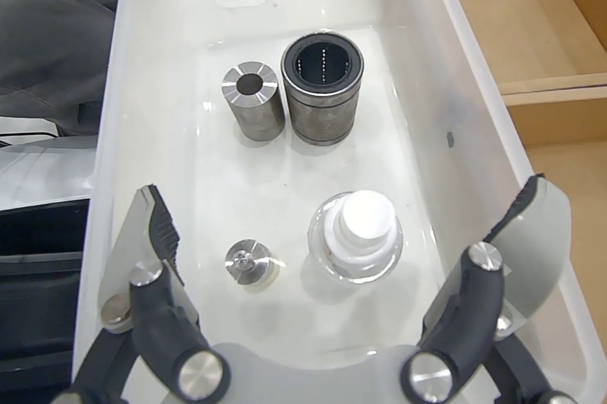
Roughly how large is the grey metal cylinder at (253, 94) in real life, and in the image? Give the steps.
Real span ≈ 5.9 cm
Edge pixels: (239, 65), (275, 136)
Span in pixels = sqrt((275 - 239)^2 + (136 - 65)^2) = 80 px
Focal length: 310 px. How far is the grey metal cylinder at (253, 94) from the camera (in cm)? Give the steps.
Distance = focal length * real span / span in pixels = 310 * 5.9 / 80 = 22.9 cm
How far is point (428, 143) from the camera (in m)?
0.222
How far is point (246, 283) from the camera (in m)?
0.177
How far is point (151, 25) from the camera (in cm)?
21.1
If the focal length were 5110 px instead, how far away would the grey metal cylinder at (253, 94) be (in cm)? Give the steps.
Distance = focal length * real span / span in pixels = 5110 * 5.9 / 80 = 376.9 cm
